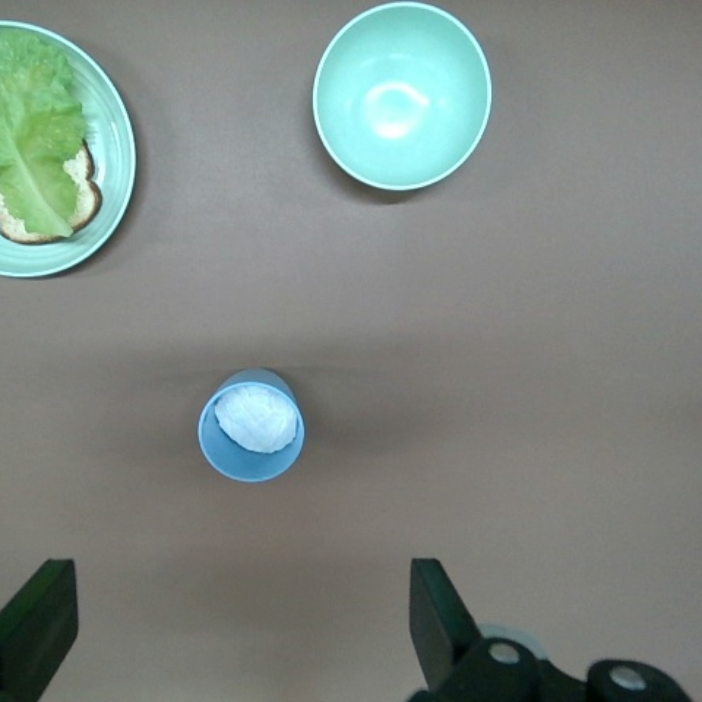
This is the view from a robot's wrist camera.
I need to line up with the pale green bowl at (401, 94). How far sideways?
Right: 10.9 centimetres
How far to go forward till I'm level with the pale green bowl at (401, 94)?
32.3 centimetres
Looking through the gripper camera, what's the vertical distance between the gripper's aim line and the pale green bowl at (401, 94)?
Up: 25.1 centimetres
